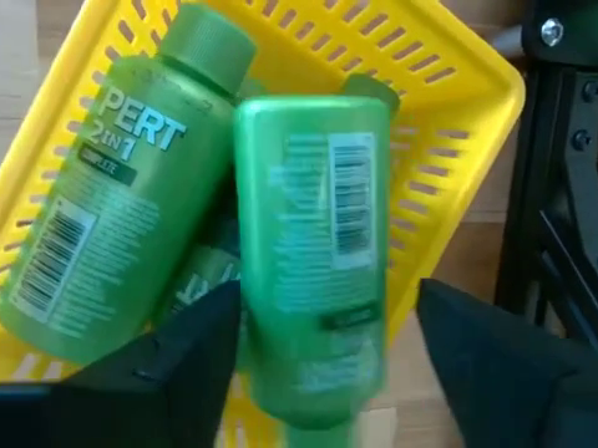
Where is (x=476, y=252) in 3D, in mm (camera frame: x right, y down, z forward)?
(87, 14, 199)

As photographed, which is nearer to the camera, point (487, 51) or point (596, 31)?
point (487, 51)

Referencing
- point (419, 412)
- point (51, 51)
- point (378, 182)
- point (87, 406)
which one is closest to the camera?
point (87, 406)

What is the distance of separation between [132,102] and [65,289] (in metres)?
0.050

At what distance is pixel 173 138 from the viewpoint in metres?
0.101

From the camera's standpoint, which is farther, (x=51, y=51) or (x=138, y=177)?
(x=51, y=51)

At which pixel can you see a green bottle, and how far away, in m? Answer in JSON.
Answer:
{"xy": [309, 249], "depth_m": 0.092}

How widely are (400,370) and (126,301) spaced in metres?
0.149

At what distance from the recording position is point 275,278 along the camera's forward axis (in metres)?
0.094

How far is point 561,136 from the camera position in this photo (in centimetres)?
17.2

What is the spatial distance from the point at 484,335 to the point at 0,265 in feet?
0.365

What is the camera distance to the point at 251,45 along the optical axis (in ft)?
0.350

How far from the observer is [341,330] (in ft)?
0.317

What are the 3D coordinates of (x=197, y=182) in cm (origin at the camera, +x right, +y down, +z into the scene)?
(-2.7, -1.1, 10.6)

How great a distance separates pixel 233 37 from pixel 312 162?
42 millimetres

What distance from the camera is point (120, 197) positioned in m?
0.103

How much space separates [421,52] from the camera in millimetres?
122

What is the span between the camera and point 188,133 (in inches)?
3.99
